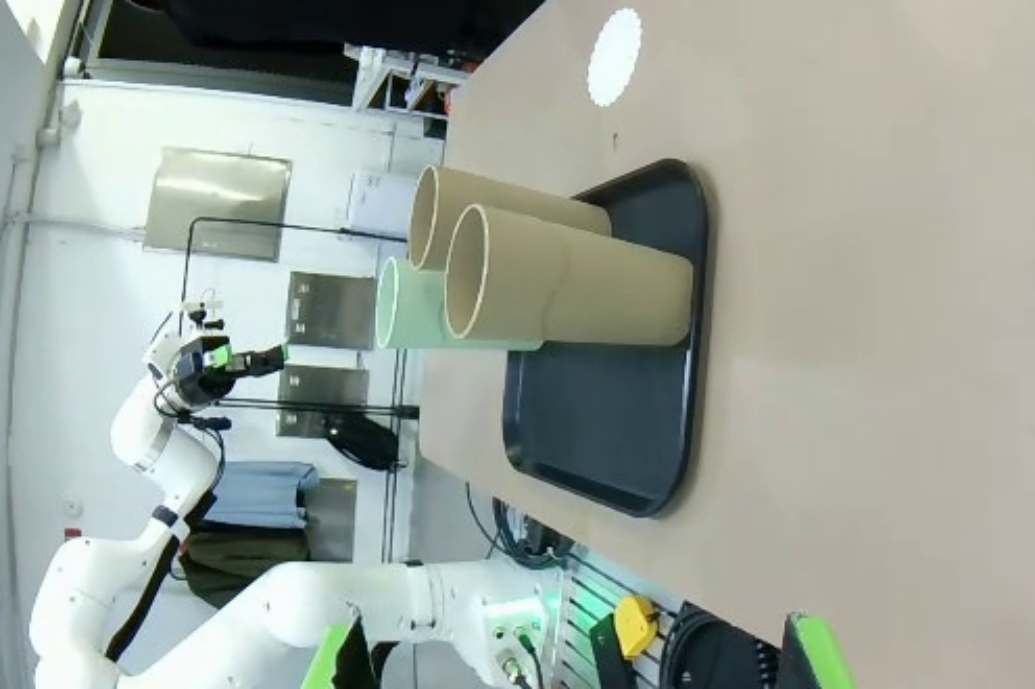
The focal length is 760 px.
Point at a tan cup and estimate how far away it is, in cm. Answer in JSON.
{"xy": [537, 280], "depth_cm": 44.8}
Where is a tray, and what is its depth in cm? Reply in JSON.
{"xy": [595, 416], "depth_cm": 63.9}
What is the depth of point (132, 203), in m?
3.740
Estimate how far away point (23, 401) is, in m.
3.590
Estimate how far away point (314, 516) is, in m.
4.313
